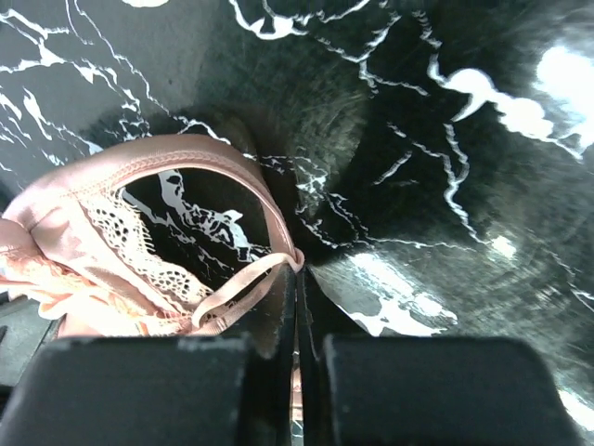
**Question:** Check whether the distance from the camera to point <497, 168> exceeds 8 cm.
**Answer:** yes

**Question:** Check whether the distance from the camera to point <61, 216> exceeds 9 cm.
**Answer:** yes

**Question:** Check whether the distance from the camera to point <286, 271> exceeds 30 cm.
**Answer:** no

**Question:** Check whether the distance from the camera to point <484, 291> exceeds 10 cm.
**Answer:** yes

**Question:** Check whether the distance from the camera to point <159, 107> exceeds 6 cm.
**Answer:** yes

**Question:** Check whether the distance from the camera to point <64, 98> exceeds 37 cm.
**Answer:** no

